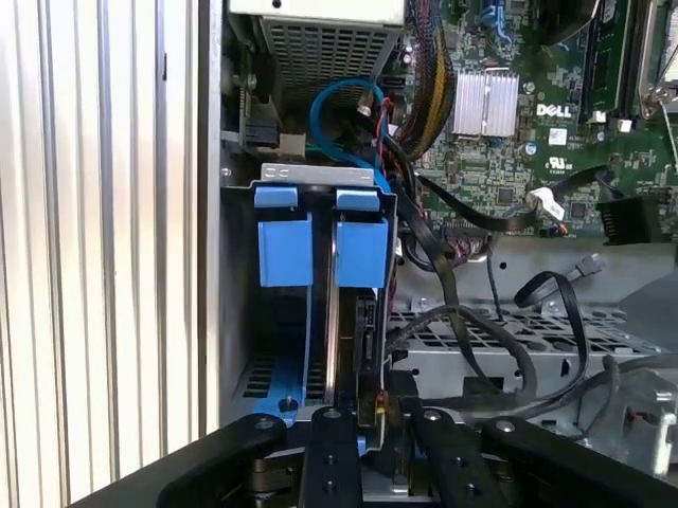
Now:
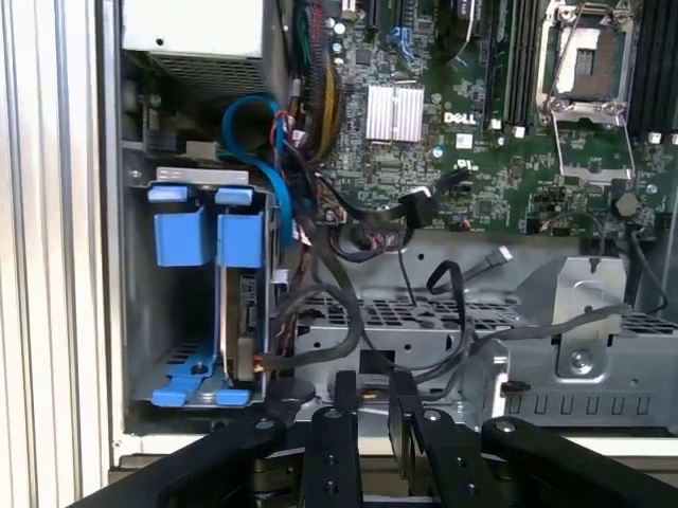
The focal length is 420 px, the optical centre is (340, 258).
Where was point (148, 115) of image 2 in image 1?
[245, 100]
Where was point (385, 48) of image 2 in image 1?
[473, 30]
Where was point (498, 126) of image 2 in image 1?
[603, 119]
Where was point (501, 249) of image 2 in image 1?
[594, 256]
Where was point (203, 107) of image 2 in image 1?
[284, 94]
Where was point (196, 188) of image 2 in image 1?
[304, 190]
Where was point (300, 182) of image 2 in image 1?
[398, 182]
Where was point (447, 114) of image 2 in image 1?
[540, 106]
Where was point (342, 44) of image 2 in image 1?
hidden
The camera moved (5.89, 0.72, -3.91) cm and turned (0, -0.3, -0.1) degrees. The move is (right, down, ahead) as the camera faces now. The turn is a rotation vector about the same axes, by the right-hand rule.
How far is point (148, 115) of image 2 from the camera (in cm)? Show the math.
Same point in image 1: (245, 100)
Lens distortion: small
Corrected for the turn = (245, 100) rotated by (0, 0.3, 0.1) degrees = (248, 100)
Shift in x = 248 - 148 = 100 px
Pixels from centre = 248 - 340 = -92 px
Depth = (focal length * move right - pixels from centre * move ahead) / shift = (420 * 5.89 - (-92) * (-3.91)) / 100 = (2473.8 - 359.72) / 100 = 2114.08 / 100 = 21.1 cm
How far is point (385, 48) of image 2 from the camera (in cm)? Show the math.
Same point in image 1: (473, 30)
Lens distortion: small
Corrected for the turn = (473, 30) rotated by (0, 0.3, 0.1) degrees = (476, 30)
Shift in x = 476 - 385 = 91 px
Pixels from centre = 476 - 340 = 136 px
Depth = (focal length * move right - pixels from centre * move ahead) / shift = (420 * 5.89 - 136 * (-3.91)) / 91 = (2473.8 - (-531.76)) / 91 = 3005.56 / 91 = 33.0 cm
